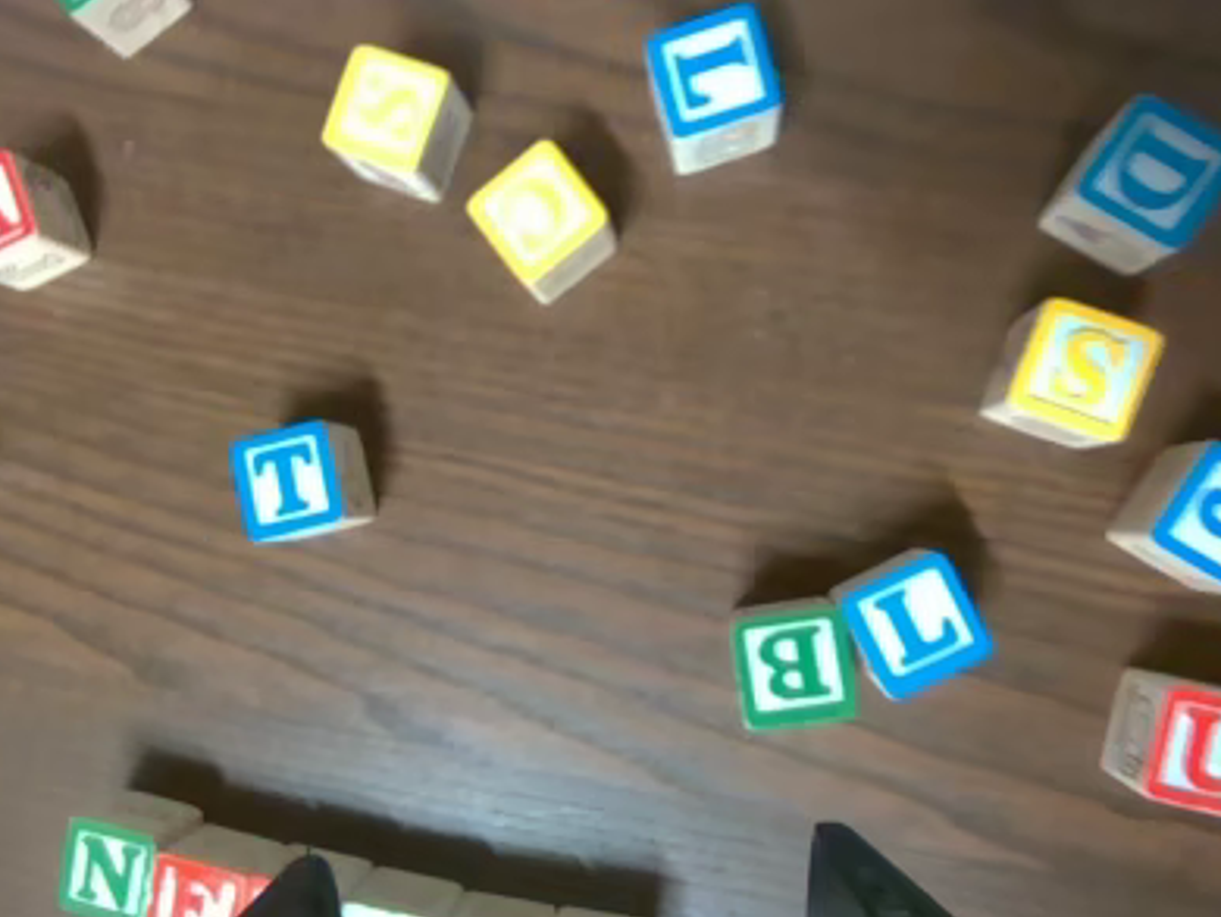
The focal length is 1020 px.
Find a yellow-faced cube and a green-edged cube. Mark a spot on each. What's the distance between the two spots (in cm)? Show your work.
Yellow-faced cube: pixel (536, 208), depth ≈ 27.9 cm
Green-edged cube: pixel (793, 661), depth ≈ 27.2 cm
Gap across the image ≈ 14.2 cm
Depth gap = 27.9 - 27.2 = 0.7 cm
Distance = √(gap across the image² + depth gap²) = √(14.2² + 0.7²) = 14.2 cm
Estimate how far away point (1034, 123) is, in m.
0.287
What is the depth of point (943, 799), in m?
0.296
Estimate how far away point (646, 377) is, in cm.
30.7
